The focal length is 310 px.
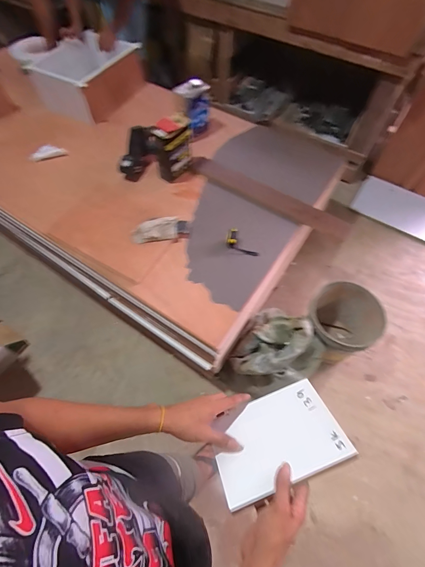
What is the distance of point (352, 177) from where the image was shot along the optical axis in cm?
211.3

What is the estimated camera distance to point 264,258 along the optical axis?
1.232 metres

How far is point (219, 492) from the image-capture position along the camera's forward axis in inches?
46.82

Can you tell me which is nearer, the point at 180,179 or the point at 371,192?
the point at 180,179

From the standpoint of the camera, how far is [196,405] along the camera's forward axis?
1.701 ft

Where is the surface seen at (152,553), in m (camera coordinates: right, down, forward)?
(-0.071, 0.323, 0.367)

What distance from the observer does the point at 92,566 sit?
0.250 meters

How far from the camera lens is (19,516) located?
21.1 cm

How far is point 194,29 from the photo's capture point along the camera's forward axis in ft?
5.614

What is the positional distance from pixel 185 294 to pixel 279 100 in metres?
1.787

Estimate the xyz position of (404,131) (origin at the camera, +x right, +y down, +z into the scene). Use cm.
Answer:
(115.8, -91.7, 184.4)

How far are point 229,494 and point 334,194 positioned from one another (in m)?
2.114

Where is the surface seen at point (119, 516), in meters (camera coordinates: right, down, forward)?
(-0.099, 0.247, 0.326)

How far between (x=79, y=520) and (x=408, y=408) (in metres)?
1.564

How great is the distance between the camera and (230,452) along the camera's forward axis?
0.517 m

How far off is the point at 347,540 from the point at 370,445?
1.178 ft

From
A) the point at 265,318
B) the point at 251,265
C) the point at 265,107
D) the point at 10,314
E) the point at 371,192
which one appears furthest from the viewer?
the point at 265,107

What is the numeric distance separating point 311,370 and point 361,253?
89.3cm

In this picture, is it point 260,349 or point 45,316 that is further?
point 45,316

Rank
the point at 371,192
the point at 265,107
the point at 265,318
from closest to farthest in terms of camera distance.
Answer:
the point at 265,318, the point at 371,192, the point at 265,107

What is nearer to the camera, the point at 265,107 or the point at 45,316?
the point at 45,316

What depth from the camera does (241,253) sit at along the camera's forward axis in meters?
1.254

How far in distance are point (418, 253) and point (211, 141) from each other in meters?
1.369
